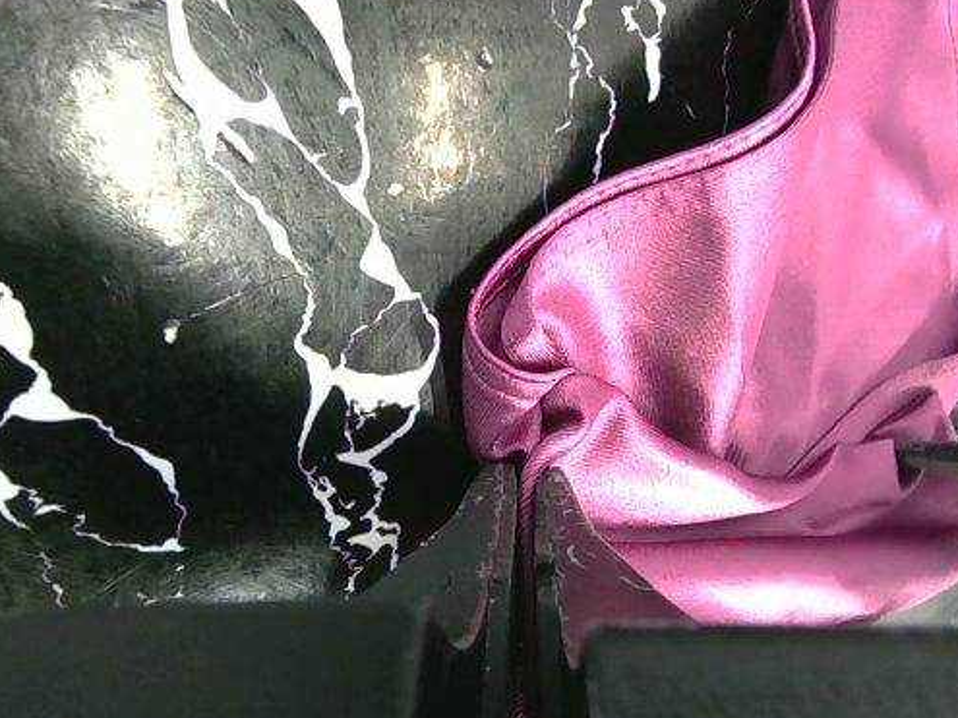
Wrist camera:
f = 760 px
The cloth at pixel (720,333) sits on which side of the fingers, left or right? right
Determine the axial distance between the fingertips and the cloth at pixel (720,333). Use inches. approximately 1.3 in
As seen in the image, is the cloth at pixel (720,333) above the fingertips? yes
